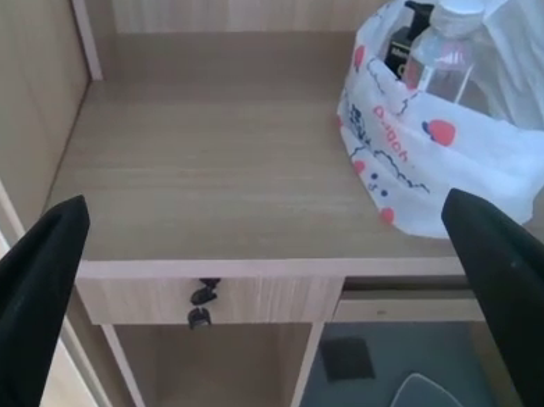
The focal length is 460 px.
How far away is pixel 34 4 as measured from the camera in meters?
0.441

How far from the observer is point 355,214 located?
1.607ft

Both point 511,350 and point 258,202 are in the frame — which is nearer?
point 511,350

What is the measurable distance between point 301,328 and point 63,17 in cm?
51.9

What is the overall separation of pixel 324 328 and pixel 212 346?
31.4 cm

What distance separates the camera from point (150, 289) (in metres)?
0.473

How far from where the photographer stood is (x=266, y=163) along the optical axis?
533 millimetres

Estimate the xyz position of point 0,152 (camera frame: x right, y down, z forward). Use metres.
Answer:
(-0.232, -0.044, 0.372)

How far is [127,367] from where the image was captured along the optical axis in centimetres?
63.8

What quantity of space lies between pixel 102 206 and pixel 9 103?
0.438ft

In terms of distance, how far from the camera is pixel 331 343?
1107 millimetres

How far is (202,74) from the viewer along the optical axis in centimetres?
64.8

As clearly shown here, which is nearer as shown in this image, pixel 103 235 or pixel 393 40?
pixel 103 235

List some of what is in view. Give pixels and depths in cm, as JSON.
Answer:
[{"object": "wooden counter", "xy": [194, 190], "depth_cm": 49.2}]

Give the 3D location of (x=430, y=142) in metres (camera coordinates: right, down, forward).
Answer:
(0.145, -0.054, 0.440)

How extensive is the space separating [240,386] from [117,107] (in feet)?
1.988

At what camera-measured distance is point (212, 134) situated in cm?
56.0
